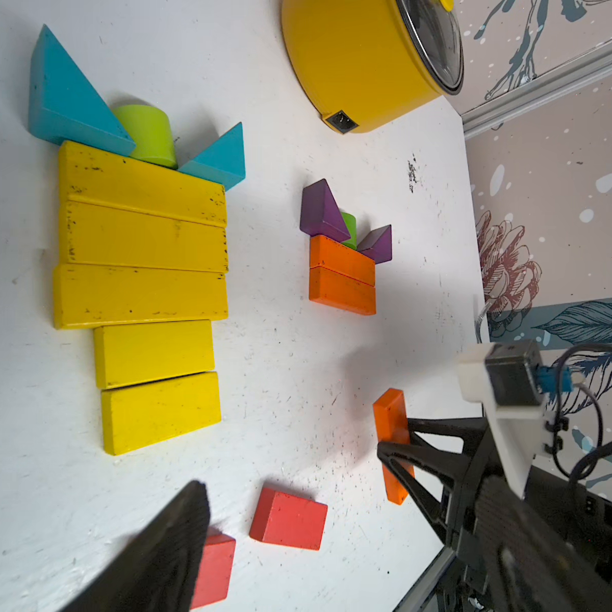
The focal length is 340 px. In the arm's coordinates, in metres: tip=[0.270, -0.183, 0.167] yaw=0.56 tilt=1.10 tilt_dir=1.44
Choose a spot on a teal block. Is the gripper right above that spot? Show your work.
Teal block: pixel (71, 113)
Spot straight below the gripper: (133, 454)
Gap right in the picture ≈ -0.060 m
Gap up in the picture ≈ 0.147 m
Picture right, in the arm's axes = (cos(yaw), sin(yaw)) = (cos(0.56), sin(0.56)) = (0.847, 0.531)
Picture up, in the arm's axes = (-sin(yaw), cos(yaw)) = (-0.531, 0.847)
Move = gap right × picture right + gap up × picture up = -0.060 × (0.847, 0.531) + 0.147 × (-0.531, 0.847) = (-0.129, 0.093) m
Goal = tip + move = (0.270, -0.183) + (-0.129, 0.093) = (0.141, -0.090) m
Length of the move = √((-0.129)² + 0.093²) = 0.159 m
Lined up (within 0.02 m)? 0.159 ≥ 0.02, so no
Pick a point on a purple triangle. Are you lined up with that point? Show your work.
Purple triangle: pixel (322, 222)
Spot straight below the gripper: (133, 454)
Gap right in the picture ≈ 0.119 m
Gap up in the picture ≈ 0.169 m
Picture right, in the arm's axes = (cos(yaw), sin(yaw)) = (cos(0.56), sin(0.56)) = (0.847, 0.531)
Picture up, in the arm's axes = (-sin(yaw), cos(yaw)) = (-0.531, 0.847)
Move = gap right × picture right + gap up × picture up = 0.119 × (0.847, 0.531) + 0.169 × (-0.531, 0.847) = (0.011, 0.206) m
Goal = tip + move = (0.270, -0.183) + (0.011, 0.206) = (0.281, 0.023) m
Length of the move = √(0.011² + 0.206²) = 0.206 m
Lined up (within 0.02 m)? 0.206 ≥ 0.02, so no
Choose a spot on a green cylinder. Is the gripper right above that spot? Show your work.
Green cylinder: pixel (146, 124)
Spot straight below the gripper: (133, 454)
Gap right in the picture ≈ -0.024 m (measured in the arm's xy plane; from this camera angle, the point appears right of the landing spot)
Gap up in the picture ≈ 0.172 m
Picture right, in the arm's axes = (cos(yaw), sin(yaw)) = (cos(0.56), sin(0.56)) = (0.847, 0.531)
Picture up, in the arm's axes = (-sin(yaw), cos(yaw)) = (-0.531, 0.847)
Move = gap right × picture right + gap up × picture up = -0.024 × (0.847, 0.531) + 0.172 × (-0.531, 0.847) = (-0.112, 0.133) m
Goal = tip + move = (0.270, -0.183) + (-0.112, 0.133) = (0.158, -0.050) m
Length of the move = √((-0.112)² + 0.133²) = 0.174 m
Lined up (within 0.02 m)? 0.174 ≥ 0.02, so no
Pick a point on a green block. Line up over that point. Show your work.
Green block: pixel (350, 243)
Spot straight below the gripper: (133, 454)
Gap right in the picture ≈ 0.174 m
Gap up in the picture ≈ 0.173 m
Picture right, in the arm's axes = (cos(yaw), sin(yaw)) = (cos(0.56), sin(0.56)) = (0.847, 0.531)
Picture up, in the arm's axes = (-sin(yaw), cos(yaw)) = (-0.531, 0.847)
Move = gap right × picture right + gap up × picture up = 0.174 × (0.847, 0.531) + 0.173 × (-0.531, 0.847) = (0.056, 0.239) m
Goal = tip + move = (0.270, -0.183) + (0.056, 0.239) = (0.326, 0.056) m
Length of the move = √(0.056² + 0.239²) = 0.245 m
Lined up before moving (within 0.02 m)? 0.245 ≥ 0.02, so no
